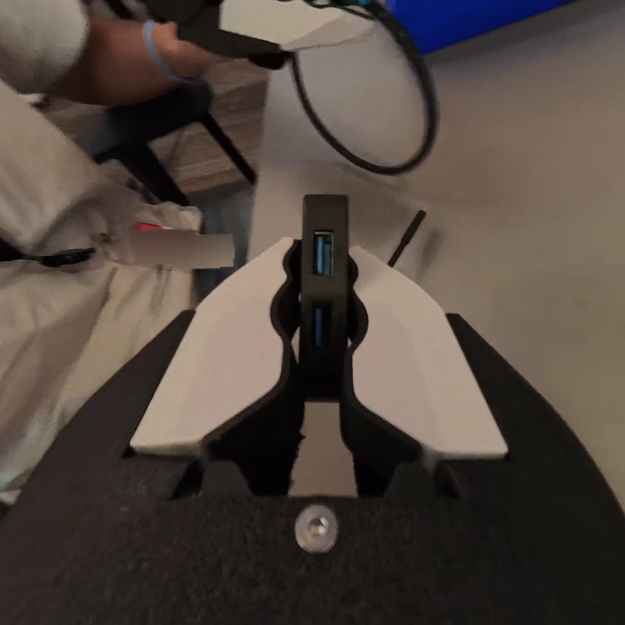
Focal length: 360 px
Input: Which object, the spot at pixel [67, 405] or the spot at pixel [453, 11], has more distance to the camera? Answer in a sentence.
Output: The spot at pixel [67, 405] is farther.
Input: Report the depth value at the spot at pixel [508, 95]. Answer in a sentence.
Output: It's about 293 mm away.
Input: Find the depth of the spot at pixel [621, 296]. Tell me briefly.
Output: 226 mm.
